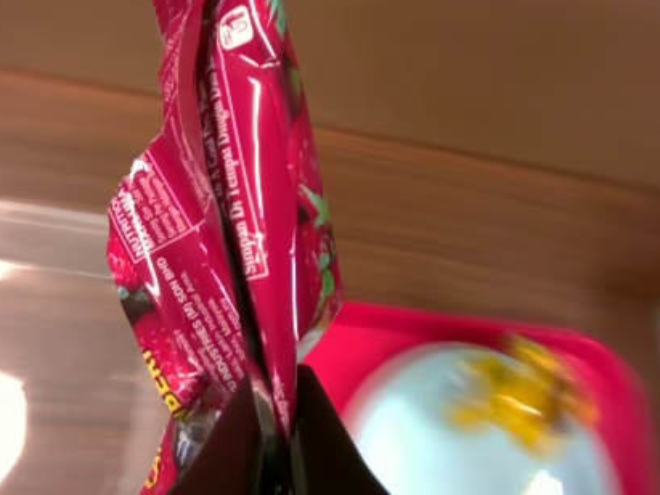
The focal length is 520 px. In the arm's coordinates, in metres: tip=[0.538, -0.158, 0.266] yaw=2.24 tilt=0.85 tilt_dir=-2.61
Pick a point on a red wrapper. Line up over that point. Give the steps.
Red wrapper: pixel (228, 222)
Going straight down, the gripper lands at: (221, 409)
Offset right in the picture ≈ -0.011 m
Offset up in the picture ≈ 0.024 m
Picture right, in the arm's axes = (cos(yaw), sin(yaw)) = (cos(2.24), sin(2.24)) = (-0.620, 0.784)
Picture up, in the arm's axes = (-sin(yaw), cos(yaw)) = (-0.784, -0.620)
Move = offset right × picture right + offset up × picture up = -0.011 × (-0.620, 0.784) + 0.024 × (-0.784, -0.620) = (-0.012, -0.024) m
Goal = tip + move = (0.538, -0.158) + (-0.012, -0.024) = (0.526, -0.182) m
Distance to move = √((-0.012)² + (-0.024)²) = 0.027 m
Lined up to begin with (within 0.02 m)? 0.027 ≥ 0.02, so no
